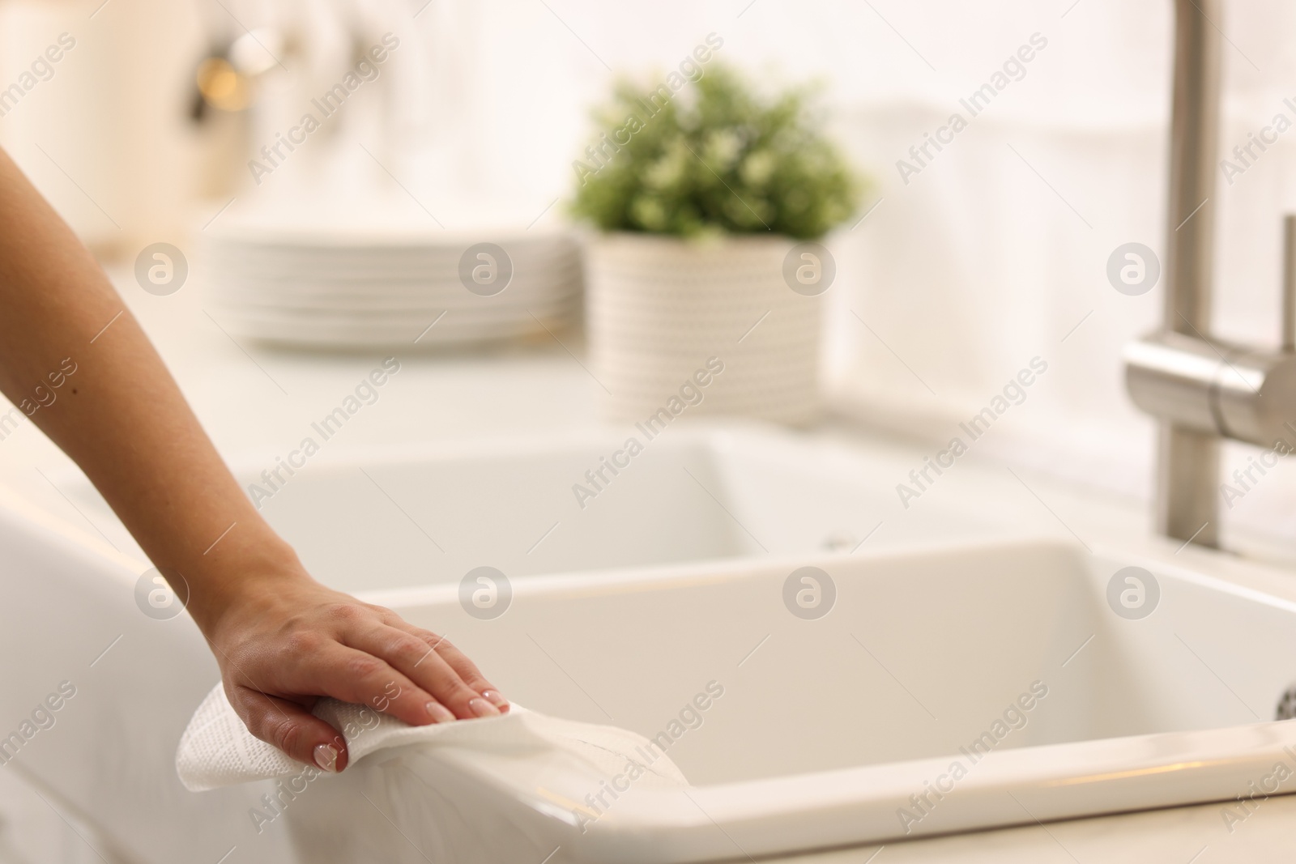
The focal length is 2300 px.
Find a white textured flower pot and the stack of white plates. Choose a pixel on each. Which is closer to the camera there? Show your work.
White textured flower pot: pixel (700, 326), depth: about 141.6 cm
Stack of white plates: pixel (392, 284), depth: about 161.3 cm
Depths: 141.6 < 161.3
Closer to the camera: white textured flower pot
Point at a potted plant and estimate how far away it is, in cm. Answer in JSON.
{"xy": [709, 248], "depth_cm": 140.0}
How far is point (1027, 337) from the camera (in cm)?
138.5
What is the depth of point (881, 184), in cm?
149.9
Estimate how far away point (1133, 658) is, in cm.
106.2
